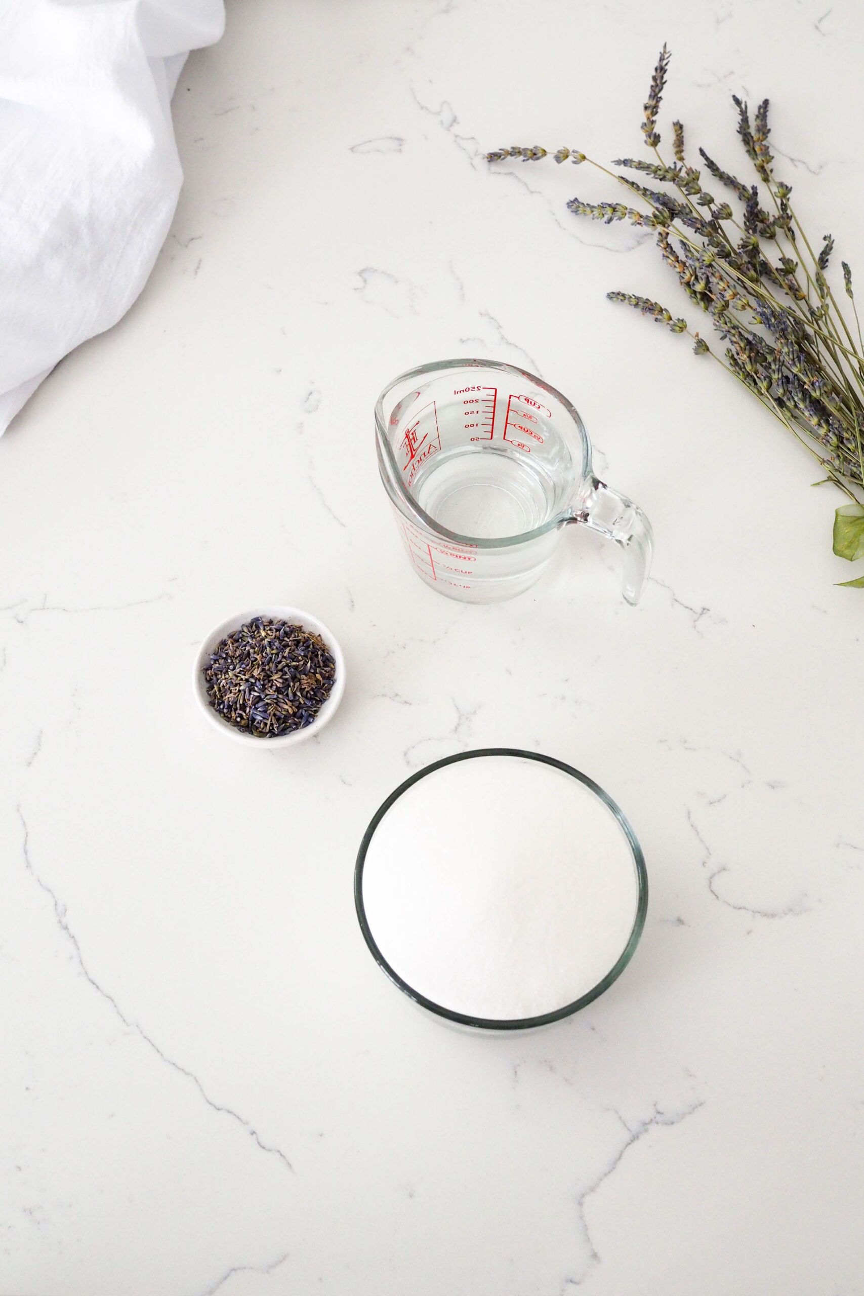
How far off is the small white ceramic bowl at <294, 621> from whoever took this picture? It's about 54.6 centimeters away.
What distance separates the small white ceramic bowl at <294, 621> from the clear glass bowl at <496, 1020>? About 19.1 centimeters apart.
Give me the depth of the clear glass bowl at <496, 1020>. 46.0 centimeters.
Given the spot at pixel <561, 581> and the white granulated sugar at <500, 888>, return the one closer to the camera. It's the white granulated sugar at <500, 888>.
In this picture, how far from the camera is the glass measuring cup at <492, 480>? 56.8 centimeters.
Which object has the greater depth, the spot at pixel <343, 941> or the spot at pixel <723, 70>? The spot at pixel <723, 70> is the more distant one.
